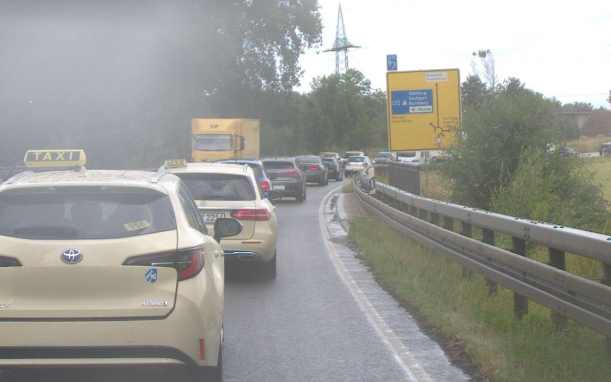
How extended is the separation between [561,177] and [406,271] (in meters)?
10.6

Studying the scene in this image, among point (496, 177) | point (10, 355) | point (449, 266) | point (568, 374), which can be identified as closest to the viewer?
point (10, 355)

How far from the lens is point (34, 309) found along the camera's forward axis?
966 centimetres

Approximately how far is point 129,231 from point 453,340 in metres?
4.73

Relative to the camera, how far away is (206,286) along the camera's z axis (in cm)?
989

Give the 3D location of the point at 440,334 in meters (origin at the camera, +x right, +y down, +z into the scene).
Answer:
(1.16, 1.24, 14.50)

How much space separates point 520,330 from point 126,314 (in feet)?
16.9

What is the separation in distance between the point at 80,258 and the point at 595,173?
25.6 meters

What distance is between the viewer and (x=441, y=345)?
45.2 feet

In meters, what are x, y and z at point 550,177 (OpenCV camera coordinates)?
(4.45, -0.24, 30.60)

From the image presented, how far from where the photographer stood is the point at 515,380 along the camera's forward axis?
1097cm

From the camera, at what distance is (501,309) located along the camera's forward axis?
16577 mm

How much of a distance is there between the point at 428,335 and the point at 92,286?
18.6 ft

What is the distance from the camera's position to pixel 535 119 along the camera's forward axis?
109 ft

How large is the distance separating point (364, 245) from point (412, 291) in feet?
38.3

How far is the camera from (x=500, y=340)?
13345mm

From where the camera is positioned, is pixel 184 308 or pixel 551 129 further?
pixel 551 129

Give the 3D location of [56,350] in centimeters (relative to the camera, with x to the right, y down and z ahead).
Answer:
(-144, 91, 961)

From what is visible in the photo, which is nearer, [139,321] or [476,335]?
[139,321]

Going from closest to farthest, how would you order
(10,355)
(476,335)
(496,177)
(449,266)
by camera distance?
1. (10,355)
2. (476,335)
3. (449,266)
4. (496,177)

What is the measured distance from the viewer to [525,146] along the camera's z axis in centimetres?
3319

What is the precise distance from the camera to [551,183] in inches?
1205
